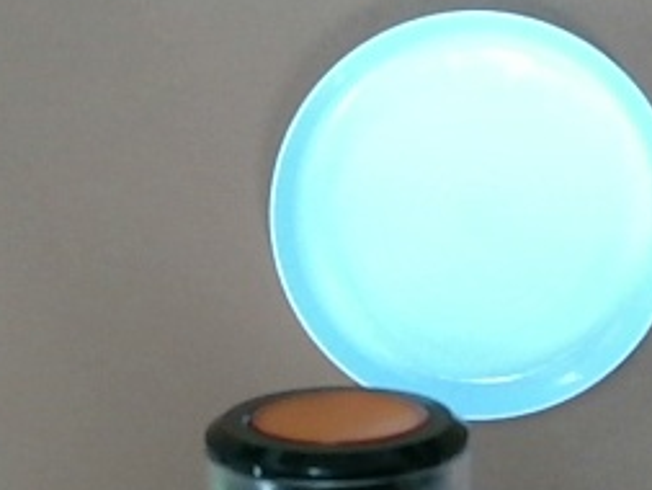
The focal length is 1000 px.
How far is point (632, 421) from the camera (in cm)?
47.8
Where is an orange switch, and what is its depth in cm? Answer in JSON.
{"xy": [341, 483], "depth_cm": 12.4}
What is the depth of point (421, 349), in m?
0.475
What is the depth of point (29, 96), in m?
0.479
